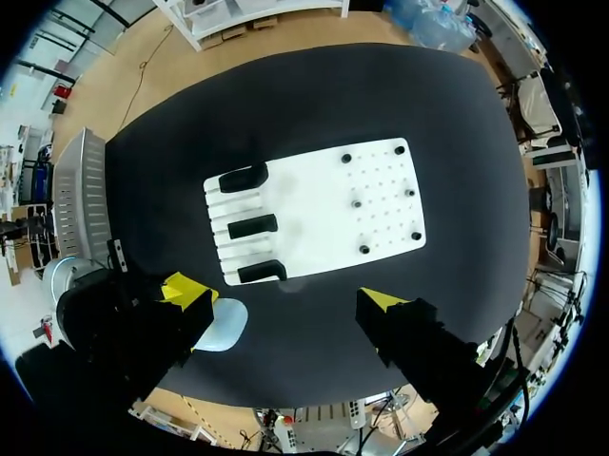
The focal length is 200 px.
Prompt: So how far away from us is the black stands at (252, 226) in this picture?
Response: 24.3 cm

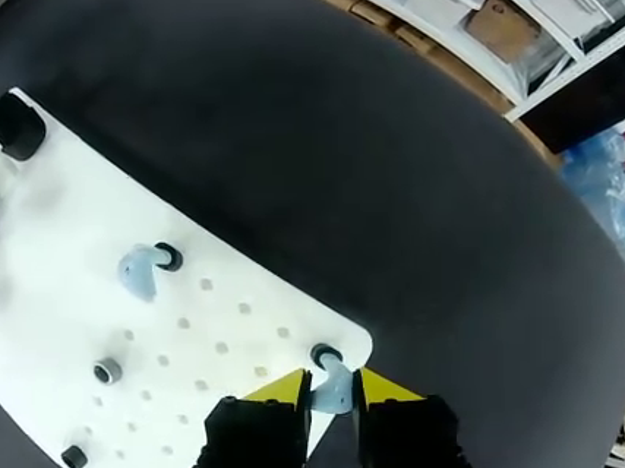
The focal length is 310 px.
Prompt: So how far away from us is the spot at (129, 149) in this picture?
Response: 14.1 cm

